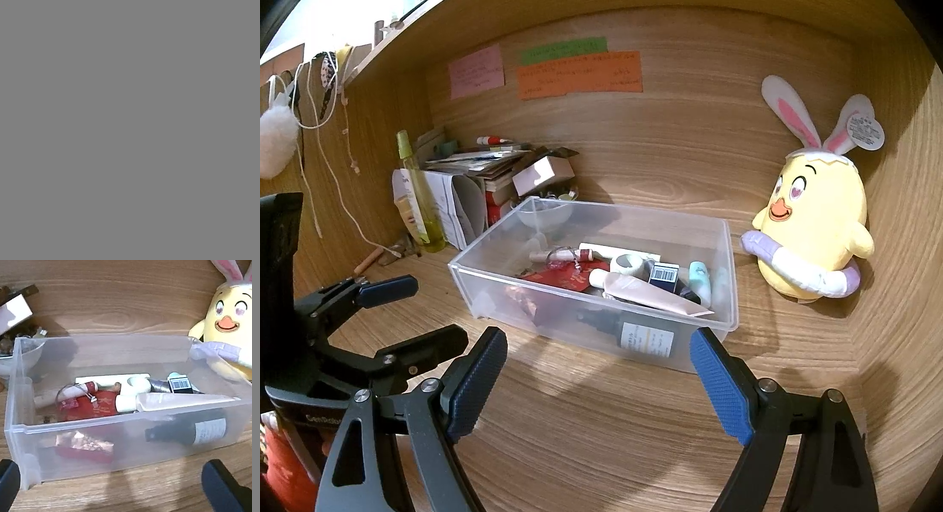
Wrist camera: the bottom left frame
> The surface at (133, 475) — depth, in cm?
Approximately 22.4 cm.
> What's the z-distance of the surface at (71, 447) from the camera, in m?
Depth: 0.179 m.
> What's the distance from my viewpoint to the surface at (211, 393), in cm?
Depth: 32.7 cm.
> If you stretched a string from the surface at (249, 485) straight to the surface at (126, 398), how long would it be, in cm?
roughly 17.8 cm
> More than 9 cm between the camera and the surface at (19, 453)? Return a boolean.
True
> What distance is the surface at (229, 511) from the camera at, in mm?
Depth: 73 mm.
